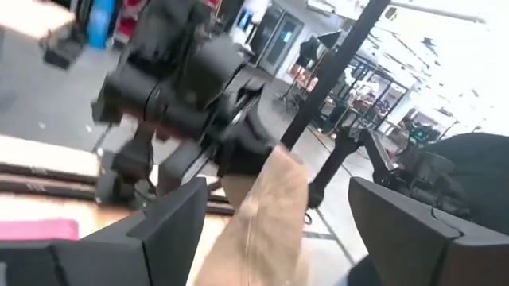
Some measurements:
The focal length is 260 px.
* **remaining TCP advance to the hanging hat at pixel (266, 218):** 7.0 cm
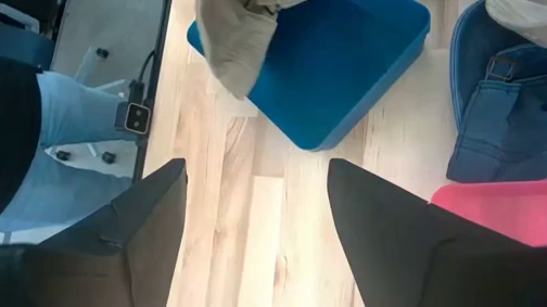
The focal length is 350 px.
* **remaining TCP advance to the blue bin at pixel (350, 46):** 34.5 cm
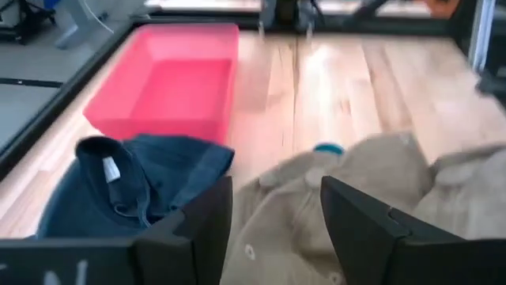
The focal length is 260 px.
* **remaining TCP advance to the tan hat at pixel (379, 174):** 6.4 cm
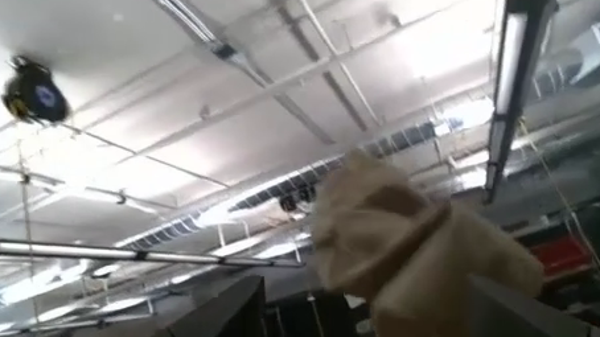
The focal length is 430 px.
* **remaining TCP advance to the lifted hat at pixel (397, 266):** 6.9 cm
